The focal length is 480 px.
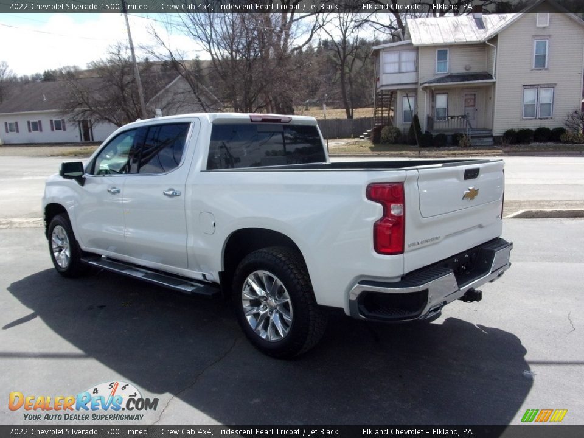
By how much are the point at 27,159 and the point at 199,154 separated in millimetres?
32727

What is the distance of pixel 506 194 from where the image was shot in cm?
1103

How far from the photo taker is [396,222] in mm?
3105

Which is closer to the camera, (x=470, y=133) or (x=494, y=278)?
(x=494, y=278)

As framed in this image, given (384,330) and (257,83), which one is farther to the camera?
(257,83)

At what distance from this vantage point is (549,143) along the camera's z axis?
1099 inches

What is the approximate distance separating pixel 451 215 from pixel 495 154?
74.6 feet

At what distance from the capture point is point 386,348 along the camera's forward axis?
4051mm

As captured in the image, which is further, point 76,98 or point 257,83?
point 76,98

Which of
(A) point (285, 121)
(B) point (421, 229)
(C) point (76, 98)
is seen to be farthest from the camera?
(C) point (76, 98)

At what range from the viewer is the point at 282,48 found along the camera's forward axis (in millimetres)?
30719

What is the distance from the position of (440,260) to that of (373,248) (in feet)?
2.25

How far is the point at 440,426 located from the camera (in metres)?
2.96

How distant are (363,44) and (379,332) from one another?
5756 centimetres

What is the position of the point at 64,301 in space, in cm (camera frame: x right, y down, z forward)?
(-253, 92, 536)

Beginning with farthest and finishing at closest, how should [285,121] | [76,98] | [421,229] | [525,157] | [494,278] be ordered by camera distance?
[76,98] > [525,157] > [285,121] > [494,278] > [421,229]

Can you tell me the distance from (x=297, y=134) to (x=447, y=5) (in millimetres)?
47537

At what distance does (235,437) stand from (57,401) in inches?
54.4

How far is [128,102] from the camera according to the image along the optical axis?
37.4m

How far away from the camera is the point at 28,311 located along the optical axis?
509cm

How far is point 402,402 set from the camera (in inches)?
127

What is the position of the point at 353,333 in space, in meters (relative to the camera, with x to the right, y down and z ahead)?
(0.56, 1.04, 4.36)

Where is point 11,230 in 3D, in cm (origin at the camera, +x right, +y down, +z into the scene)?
(-541, 22, 929)
